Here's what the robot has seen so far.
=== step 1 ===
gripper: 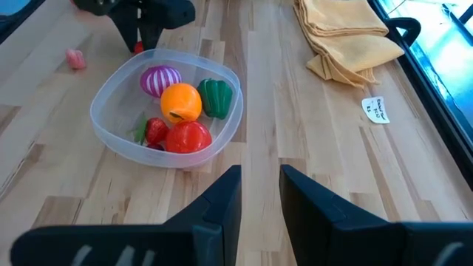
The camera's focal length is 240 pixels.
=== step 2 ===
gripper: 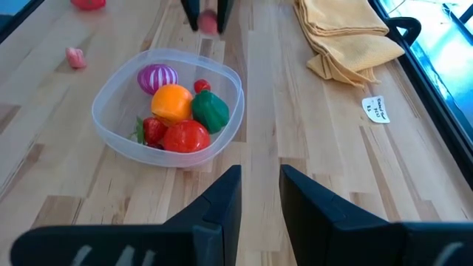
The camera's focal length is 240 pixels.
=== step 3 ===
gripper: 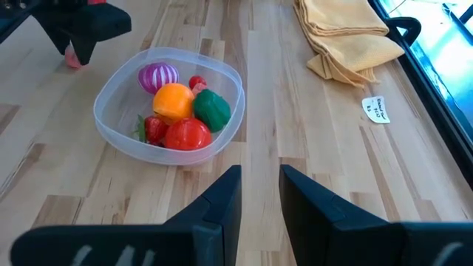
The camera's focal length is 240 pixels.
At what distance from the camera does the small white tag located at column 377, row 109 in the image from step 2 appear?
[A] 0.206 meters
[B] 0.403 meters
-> B
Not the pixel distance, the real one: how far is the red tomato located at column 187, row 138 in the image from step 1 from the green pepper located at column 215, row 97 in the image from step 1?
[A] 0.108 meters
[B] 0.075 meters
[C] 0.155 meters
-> B
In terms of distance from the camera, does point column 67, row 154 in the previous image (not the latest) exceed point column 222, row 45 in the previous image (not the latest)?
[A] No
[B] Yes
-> A
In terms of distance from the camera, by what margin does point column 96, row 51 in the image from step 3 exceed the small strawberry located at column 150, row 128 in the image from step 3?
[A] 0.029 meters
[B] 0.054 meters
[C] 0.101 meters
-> C
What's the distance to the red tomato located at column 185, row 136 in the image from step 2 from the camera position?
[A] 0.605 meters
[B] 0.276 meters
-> B
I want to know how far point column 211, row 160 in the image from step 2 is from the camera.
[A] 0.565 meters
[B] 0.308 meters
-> B
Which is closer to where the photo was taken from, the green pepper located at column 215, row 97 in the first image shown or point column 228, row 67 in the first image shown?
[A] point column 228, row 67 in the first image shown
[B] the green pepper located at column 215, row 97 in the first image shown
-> B
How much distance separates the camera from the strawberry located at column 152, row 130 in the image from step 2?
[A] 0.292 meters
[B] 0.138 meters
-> A
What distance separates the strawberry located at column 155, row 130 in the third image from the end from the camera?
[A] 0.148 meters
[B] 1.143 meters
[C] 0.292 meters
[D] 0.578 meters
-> C
